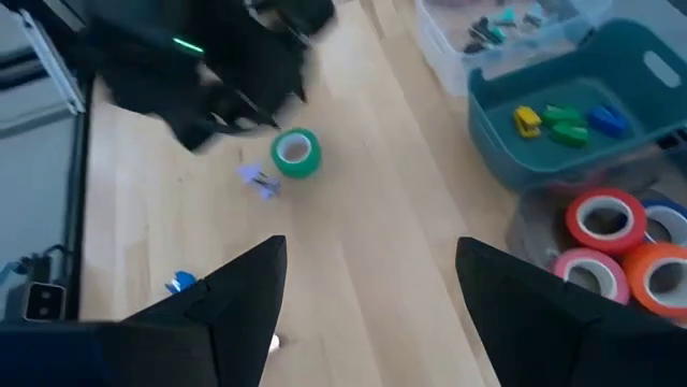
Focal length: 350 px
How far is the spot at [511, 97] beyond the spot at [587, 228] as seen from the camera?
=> about 7.8 cm
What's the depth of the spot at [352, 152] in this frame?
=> about 45.6 cm
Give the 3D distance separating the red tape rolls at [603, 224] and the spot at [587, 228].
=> about 1.7 cm
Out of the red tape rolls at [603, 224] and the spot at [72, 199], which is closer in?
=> the red tape rolls at [603, 224]
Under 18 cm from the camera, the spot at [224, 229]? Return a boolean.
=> false
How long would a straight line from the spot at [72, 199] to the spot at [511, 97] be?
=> about 61.3 cm
